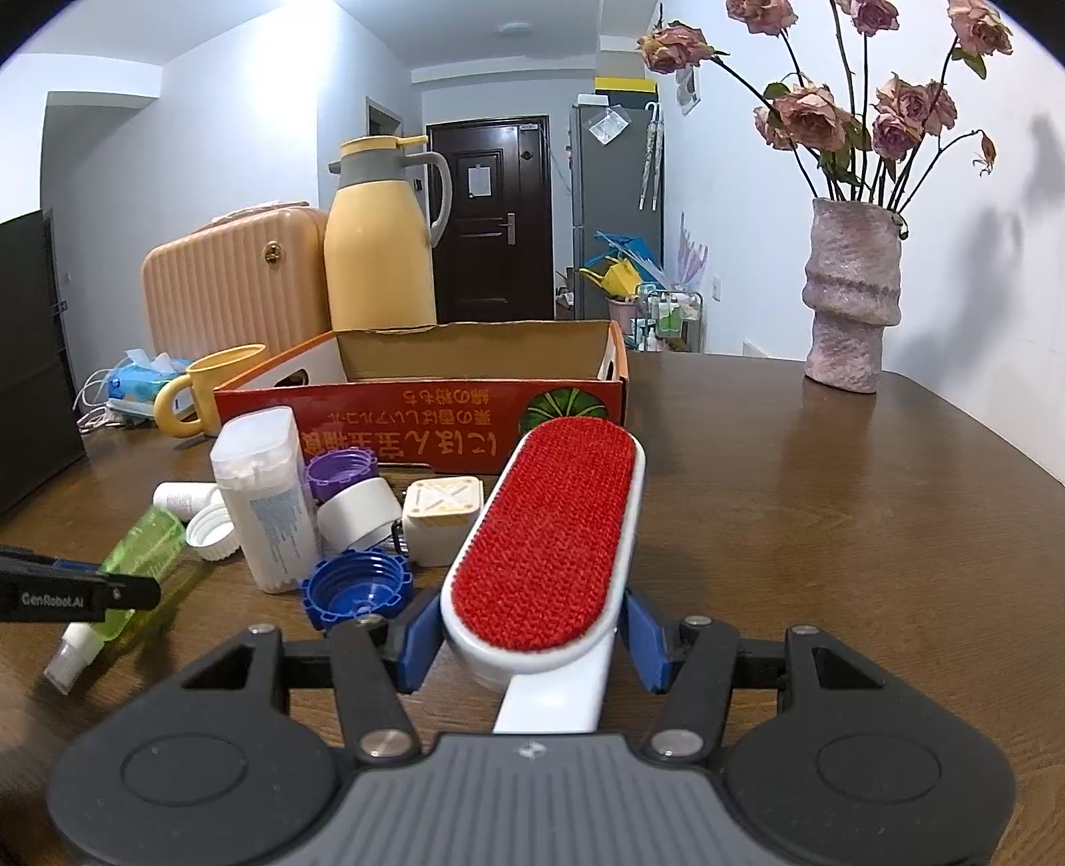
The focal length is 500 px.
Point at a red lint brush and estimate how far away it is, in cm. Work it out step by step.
Location: (534, 587)
Edge pixels: (457, 557), (623, 591)
Apparent span = √((623 − 457)² + (591 − 557)²) = 169 px
Actual span ≈ 4.7 cm
Distance from the camera = focal length × actual span / apparent span = 500 × 4.7 / 169 = 13.9 cm
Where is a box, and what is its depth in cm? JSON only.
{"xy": [449, 398], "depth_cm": 31.6}
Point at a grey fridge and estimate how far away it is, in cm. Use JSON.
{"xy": [608, 172], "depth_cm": 255.3}
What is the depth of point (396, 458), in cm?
34.6
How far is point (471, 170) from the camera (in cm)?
398.2
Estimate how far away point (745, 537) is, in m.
0.270
